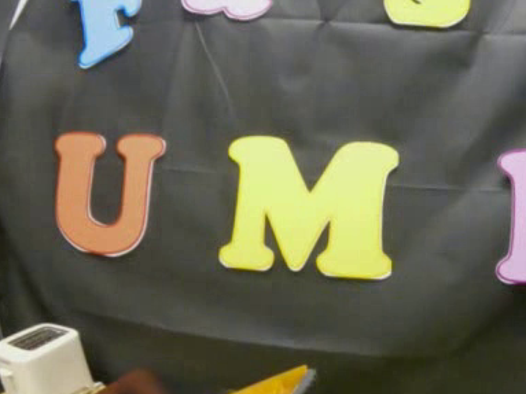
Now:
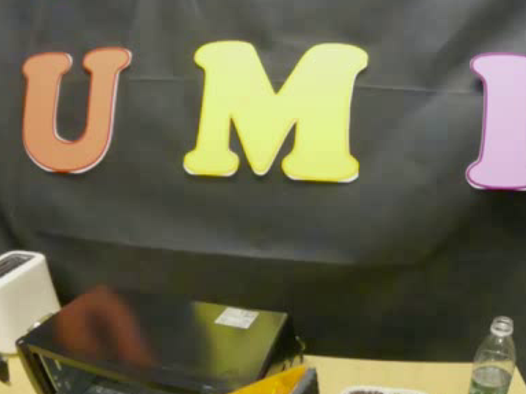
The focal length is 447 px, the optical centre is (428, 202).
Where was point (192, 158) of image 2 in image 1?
[228, 252]
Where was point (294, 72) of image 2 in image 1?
[327, 170]
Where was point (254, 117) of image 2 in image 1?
[289, 214]
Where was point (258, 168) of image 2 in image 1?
[293, 264]
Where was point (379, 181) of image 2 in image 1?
[412, 279]
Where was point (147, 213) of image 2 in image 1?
[183, 300]
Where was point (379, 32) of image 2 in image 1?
[409, 129]
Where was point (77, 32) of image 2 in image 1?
[110, 114]
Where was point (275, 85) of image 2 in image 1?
[308, 183]
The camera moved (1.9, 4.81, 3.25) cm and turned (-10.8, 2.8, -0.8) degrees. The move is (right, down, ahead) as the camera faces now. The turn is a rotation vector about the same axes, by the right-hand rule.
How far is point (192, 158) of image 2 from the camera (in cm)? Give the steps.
Match in image 1: (228, 252)
Lens distortion: too large to triangulate
Estimated depth ≈ 79.5 cm
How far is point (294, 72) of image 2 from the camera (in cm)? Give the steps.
Match in image 1: (327, 170)
Lens distortion: too large to triangulate
Estimated depth ≈ 83.7 cm
